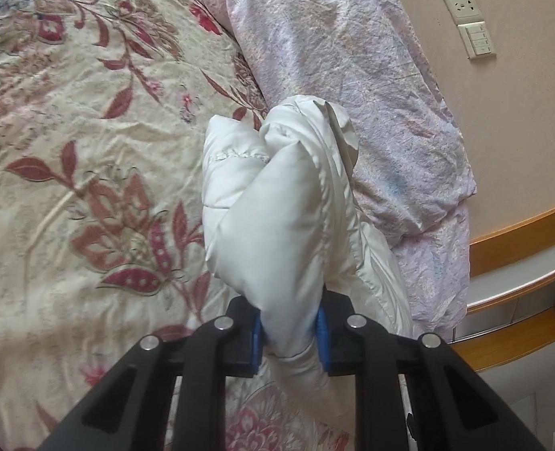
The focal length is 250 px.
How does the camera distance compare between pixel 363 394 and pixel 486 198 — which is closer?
pixel 363 394

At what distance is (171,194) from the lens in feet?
0.54

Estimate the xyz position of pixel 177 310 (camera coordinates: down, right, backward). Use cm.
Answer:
(5.6, -6.5, -14.5)

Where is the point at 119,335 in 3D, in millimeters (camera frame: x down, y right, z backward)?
(61, -87, -105)

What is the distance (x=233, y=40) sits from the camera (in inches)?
11.69

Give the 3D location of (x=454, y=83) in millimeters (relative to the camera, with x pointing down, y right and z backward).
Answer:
(-311, 388, -370)

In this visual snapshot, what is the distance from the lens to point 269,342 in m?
0.09

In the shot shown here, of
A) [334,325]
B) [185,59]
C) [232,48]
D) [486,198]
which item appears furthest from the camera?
[486,198]

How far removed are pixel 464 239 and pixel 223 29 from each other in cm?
69.3

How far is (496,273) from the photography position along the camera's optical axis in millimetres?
607

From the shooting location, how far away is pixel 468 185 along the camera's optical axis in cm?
44.3

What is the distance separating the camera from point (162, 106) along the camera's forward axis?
17.0 centimetres

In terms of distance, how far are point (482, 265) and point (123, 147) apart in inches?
36.52

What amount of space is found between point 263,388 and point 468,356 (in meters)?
1.89

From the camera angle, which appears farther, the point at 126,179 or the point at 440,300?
the point at 440,300

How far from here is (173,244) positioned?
0.518ft

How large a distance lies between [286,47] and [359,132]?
175mm

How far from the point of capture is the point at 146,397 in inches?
1.81

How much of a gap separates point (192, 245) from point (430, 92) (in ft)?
1.50

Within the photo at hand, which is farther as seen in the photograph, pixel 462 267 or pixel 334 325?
pixel 462 267

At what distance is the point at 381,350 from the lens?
0.203ft

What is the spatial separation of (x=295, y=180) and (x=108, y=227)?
0.11 m

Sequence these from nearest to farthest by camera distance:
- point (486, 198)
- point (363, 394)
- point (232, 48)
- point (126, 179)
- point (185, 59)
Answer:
point (363, 394), point (126, 179), point (185, 59), point (232, 48), point (486, 198)
